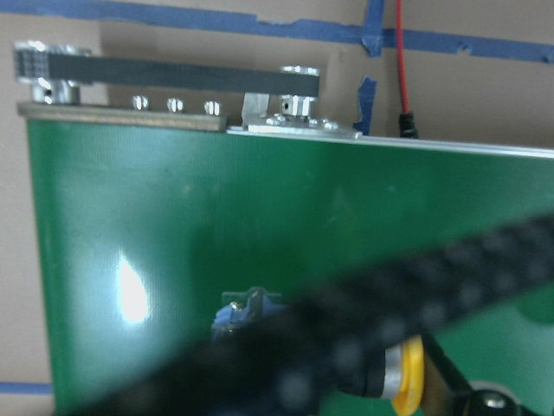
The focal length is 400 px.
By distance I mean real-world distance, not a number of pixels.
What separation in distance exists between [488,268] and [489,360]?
0.330 feet

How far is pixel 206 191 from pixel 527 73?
0.197 metres

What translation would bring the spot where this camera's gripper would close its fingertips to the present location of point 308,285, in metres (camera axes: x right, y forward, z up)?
(0.000, 0.016, 0.024)

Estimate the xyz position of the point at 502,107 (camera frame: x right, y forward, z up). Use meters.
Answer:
(0.130, 0.234, 0.059)

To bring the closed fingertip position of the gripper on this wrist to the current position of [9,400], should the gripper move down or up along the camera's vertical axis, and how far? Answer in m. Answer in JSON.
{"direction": "down", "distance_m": 0.073}

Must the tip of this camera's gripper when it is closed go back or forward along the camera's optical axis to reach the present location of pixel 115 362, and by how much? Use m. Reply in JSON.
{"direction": "forward", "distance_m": 0.023}

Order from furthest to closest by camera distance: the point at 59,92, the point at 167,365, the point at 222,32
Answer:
1. the point at 222,32
2. the point at 59,92
3. the point at 167,365

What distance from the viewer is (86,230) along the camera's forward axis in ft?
0.539

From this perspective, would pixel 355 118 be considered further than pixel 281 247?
Yes

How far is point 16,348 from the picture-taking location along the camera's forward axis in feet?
0.857

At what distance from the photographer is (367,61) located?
0.726 feet

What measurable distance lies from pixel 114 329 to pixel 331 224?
10.6 centimetres

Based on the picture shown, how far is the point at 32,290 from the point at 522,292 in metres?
0.263

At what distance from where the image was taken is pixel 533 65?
0.228 metres

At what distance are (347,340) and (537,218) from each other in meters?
0.090

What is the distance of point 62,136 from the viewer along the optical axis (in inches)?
6.04

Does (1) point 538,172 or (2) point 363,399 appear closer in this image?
(2) point 363,399

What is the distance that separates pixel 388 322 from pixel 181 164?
0.098 metres

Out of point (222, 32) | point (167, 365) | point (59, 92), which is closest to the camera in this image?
point (167, 365)

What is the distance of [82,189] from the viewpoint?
0.160 metres

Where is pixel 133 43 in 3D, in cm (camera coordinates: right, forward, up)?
(-7.7, 21.2, 8.7)

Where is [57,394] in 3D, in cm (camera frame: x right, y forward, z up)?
(-10.4, 18.8, -8.7)

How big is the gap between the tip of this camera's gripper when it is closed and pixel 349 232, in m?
0.052

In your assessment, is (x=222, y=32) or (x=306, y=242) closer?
(x=306, y=242)

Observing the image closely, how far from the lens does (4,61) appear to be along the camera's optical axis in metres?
0.210

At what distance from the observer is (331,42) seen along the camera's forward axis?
0.218 meters

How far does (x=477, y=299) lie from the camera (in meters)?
0.115
